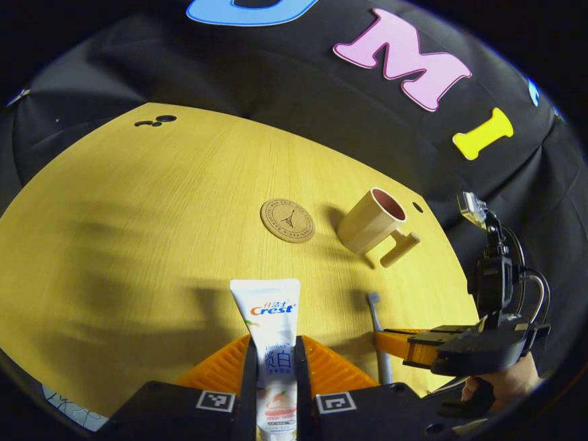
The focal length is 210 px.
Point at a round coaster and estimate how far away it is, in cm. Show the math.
Position in the image: (287, 220)
Edge pixels: (262, 205), (312, 235)
Span in pixels = sqrt((312 - 262)^2 + (235 - 205)^2) = 58 px
Actual span ≈ 8.9 cm
Depth = focal length * actual span / span in pixels = 210 * 8.9 / 58 = 32.2 cm
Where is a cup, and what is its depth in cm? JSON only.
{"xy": [374, 220], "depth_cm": 28.4}
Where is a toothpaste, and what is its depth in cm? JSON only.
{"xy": [266, 297], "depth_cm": 11.1}
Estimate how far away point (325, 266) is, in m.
0.292
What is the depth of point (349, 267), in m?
0.310
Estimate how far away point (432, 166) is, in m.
0.569
